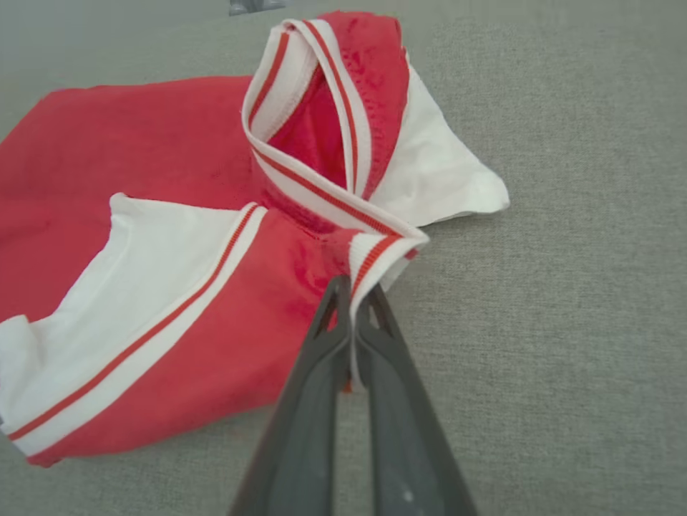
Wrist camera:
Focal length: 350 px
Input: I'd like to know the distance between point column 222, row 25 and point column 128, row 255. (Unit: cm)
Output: 26.7 cm
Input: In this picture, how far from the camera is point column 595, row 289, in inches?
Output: 6.2 in
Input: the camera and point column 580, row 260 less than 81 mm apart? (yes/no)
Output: no
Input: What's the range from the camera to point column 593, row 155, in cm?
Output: 18.6 cm
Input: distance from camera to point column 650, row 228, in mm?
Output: 164 mm
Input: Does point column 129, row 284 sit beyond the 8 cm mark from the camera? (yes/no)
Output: yes
